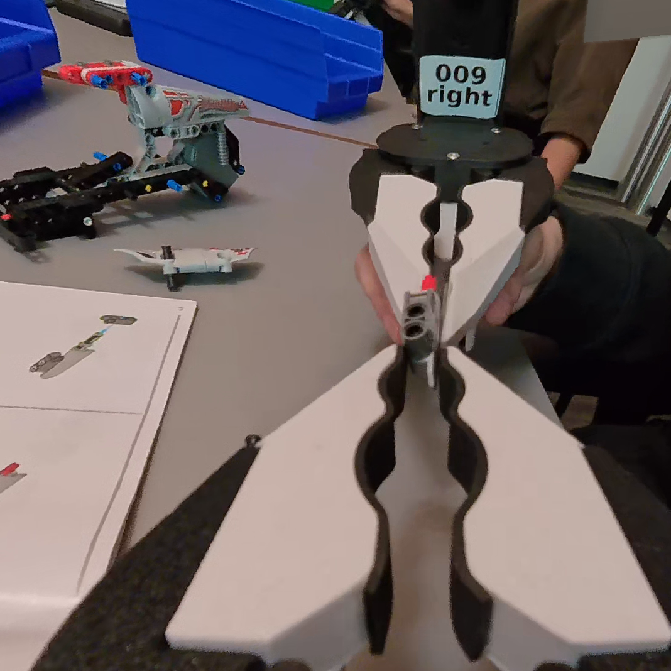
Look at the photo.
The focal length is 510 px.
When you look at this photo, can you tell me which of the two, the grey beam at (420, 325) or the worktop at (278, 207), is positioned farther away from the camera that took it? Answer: The worktop.
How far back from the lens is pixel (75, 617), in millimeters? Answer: 69 mm.
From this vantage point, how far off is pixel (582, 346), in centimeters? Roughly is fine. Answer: 32 cm.
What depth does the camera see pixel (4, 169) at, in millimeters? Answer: 435 mm.
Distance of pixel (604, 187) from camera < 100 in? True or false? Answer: False.
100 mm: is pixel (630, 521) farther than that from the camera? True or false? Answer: False.
